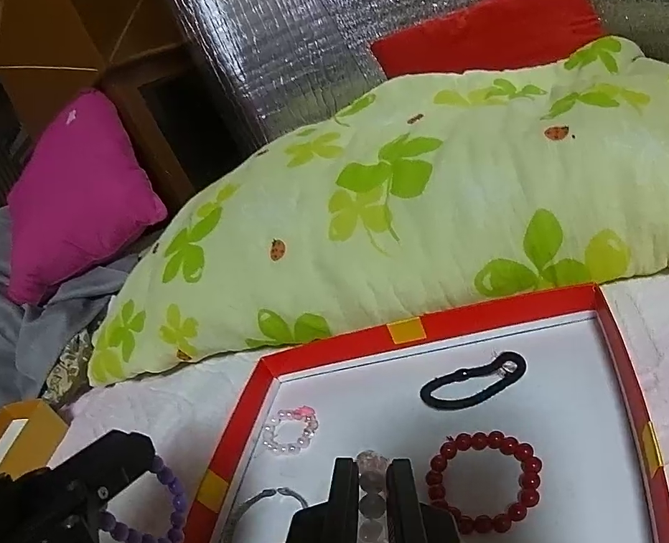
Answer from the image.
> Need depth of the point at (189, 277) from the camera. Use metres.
0.447 m.
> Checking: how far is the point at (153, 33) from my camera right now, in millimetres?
876 mm.
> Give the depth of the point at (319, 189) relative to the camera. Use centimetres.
39.9 cm.
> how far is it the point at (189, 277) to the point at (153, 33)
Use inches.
30.6 in.
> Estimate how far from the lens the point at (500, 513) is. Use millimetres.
179 mm.
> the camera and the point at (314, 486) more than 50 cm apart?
Nope.
